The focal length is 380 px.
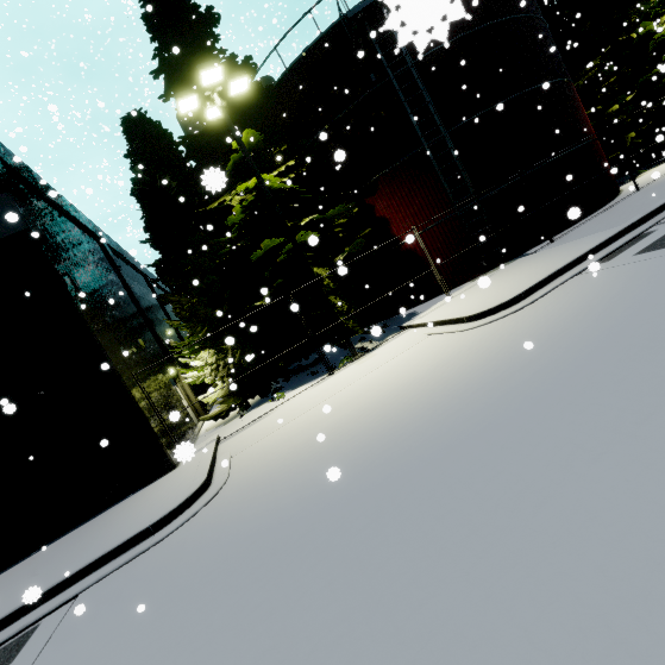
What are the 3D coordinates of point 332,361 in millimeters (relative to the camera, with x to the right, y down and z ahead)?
(9, 1191, 15552)

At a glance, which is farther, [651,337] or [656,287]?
[656,287]

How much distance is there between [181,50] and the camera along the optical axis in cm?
1416

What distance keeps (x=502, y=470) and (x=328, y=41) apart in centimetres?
1867

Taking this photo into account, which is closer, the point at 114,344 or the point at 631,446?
the point at 631,446

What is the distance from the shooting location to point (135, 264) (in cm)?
2478

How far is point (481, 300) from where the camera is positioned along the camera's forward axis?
10816mm

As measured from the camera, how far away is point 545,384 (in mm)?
4911

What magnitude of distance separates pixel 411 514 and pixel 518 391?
7.83ft

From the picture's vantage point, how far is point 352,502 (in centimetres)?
463

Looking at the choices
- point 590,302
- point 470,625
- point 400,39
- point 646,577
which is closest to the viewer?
point 400,39

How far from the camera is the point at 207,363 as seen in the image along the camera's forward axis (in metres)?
16.1

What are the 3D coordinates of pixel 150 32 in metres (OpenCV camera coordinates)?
(-7.04, -11.60, 15.05)

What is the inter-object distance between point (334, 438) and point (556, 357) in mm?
3969

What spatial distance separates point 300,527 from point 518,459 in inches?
107

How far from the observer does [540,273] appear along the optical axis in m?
10.2

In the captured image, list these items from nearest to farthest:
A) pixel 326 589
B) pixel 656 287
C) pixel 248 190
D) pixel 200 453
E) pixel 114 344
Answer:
pixel 326 589
pixel 656 287
pixel 200 453
pixel 114 344
pixel 248 190

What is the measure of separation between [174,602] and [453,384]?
5072mm

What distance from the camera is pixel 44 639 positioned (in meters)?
5.58

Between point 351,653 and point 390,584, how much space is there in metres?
0.59

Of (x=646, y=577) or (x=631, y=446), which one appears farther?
(x=631, y=446)

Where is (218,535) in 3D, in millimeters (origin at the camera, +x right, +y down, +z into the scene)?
(-1726, 3090, 5765)

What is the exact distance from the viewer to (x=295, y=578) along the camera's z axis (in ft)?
12.6
